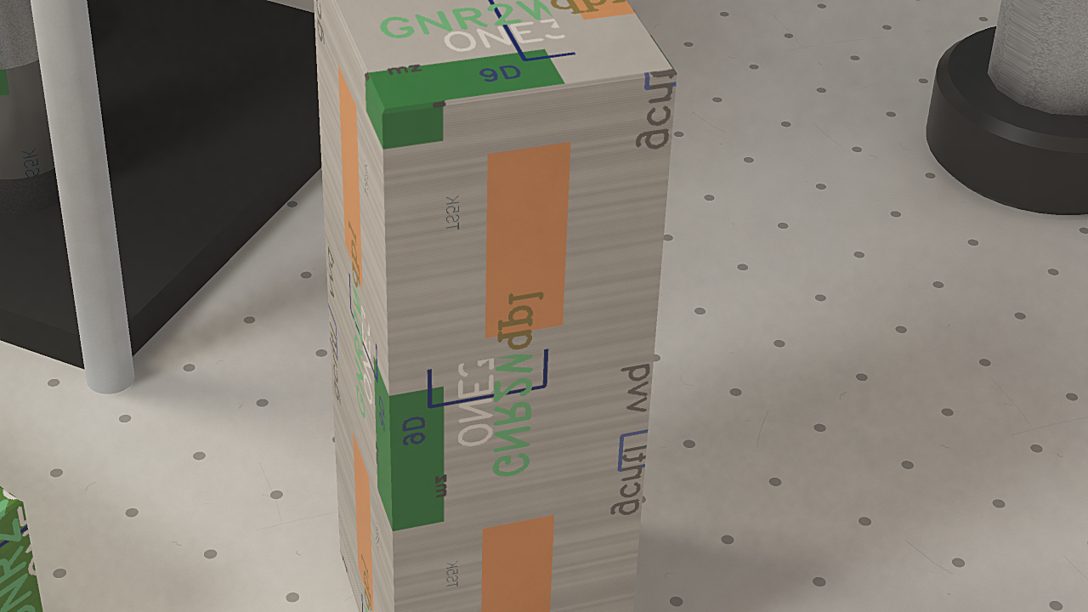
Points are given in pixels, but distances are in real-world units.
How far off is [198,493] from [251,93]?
0.695 ft

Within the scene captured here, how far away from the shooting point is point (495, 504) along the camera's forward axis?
1.672ft

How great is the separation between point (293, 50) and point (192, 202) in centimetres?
11.1

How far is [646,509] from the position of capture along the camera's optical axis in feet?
2.054

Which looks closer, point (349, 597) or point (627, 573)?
point (627, 573)

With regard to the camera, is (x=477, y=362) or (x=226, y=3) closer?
(x=477, y=362)

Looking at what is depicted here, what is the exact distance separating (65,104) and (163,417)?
116 mm

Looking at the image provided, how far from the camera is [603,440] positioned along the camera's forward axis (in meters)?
0.507

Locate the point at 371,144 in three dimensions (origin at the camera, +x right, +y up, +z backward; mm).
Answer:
(-39, 36, -446)

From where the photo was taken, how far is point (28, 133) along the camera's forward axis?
0.697 metres

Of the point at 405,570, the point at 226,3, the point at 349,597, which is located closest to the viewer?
the point at 405,570

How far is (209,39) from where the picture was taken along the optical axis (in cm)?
81.5

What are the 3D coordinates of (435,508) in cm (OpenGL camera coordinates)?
(-2.7, -5.1, -50.4)

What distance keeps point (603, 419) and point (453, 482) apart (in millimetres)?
41

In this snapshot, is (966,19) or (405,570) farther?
(966,19)

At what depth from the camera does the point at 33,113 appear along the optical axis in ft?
2.277

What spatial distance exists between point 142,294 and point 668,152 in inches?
11.01

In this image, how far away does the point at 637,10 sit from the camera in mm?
873

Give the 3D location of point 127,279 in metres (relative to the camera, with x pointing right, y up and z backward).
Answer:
(-0.144, 0.009, -0.687)

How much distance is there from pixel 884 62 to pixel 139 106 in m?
0.310

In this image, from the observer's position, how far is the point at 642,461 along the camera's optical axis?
516 mm

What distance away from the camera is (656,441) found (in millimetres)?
651

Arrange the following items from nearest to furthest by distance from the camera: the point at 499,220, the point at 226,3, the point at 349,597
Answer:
the point at 499,220
the point at 349,597
the point at 226,3
